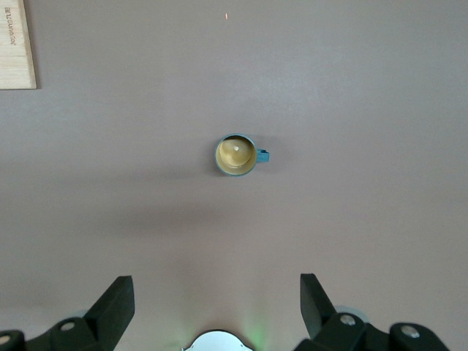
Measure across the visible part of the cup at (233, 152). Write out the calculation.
Real span: about 9.7 cm
Edges: (219, 142), (253, 168)
Span in pixels = sqrt((253 - 219)^2 + (168 - 142)^2) = 43 px
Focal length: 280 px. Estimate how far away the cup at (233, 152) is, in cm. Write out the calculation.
Depth = focal length * real span / span in pixels = 280 * 9.7 / 43 = 63.2 cm
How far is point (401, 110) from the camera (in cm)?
61.0
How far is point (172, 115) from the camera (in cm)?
62.1
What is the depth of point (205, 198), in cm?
65.6
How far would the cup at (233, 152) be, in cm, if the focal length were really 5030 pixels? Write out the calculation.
Depth = focal length * real span / span in pixels = 5030 * 9.7 / 43 = 1134.7 cm
